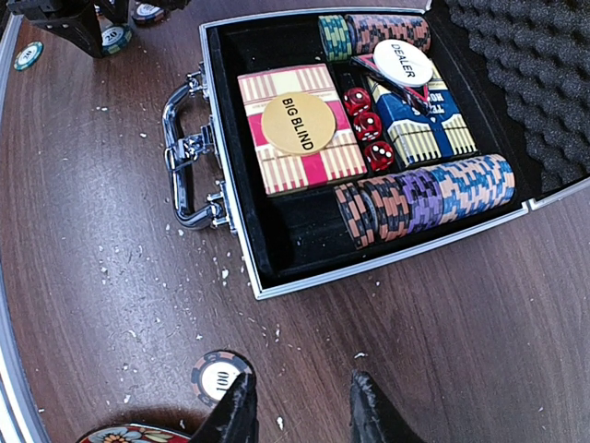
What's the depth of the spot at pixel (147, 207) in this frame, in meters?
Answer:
Looks like 0.198m.
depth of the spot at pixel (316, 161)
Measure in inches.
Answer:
Estimated at 7.5in.
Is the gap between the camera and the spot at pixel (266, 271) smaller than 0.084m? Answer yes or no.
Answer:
No
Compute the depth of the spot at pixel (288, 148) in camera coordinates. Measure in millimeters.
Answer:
Around 186mm.
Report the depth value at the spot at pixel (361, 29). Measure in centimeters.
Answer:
Depth: 20.4cm.
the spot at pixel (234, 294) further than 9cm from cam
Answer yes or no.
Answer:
Yes
